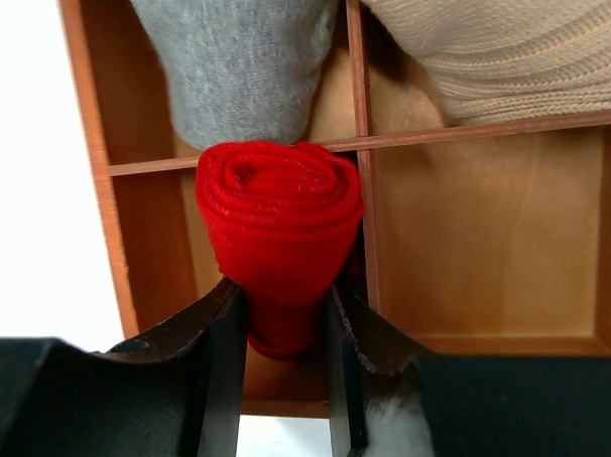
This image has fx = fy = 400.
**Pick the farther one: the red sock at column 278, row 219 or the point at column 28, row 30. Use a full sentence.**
Comparing the point at column 28, row 30 and the red sock at column 278, row 219, the more distant object is the point at column 28, row 30.

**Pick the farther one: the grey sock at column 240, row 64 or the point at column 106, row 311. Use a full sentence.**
Comparing the point at column 106, row 311 and the grey sock at column 240, row 64, the more distant object is the point at column 106, row 311.

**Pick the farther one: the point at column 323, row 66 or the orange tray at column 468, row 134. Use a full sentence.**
Comparing the orange tray at column 468, row 134 and the point at column 323, row 66, the more distant object is the point at column 323, row 66.

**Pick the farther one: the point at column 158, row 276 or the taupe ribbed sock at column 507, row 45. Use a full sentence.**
Comparing the taupe ribbed sock at column 507, row 45 and the point at column 158, row 276, the more distant object is the point at column 158, row 276.

